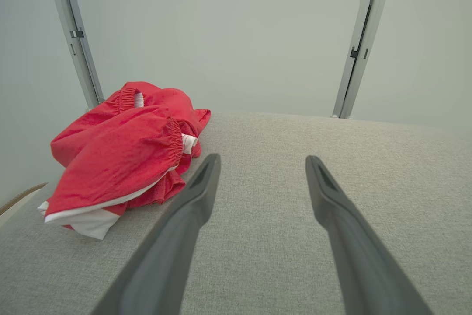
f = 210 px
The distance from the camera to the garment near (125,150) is 19.8 centimeters.
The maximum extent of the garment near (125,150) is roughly 20.2 centimeters.
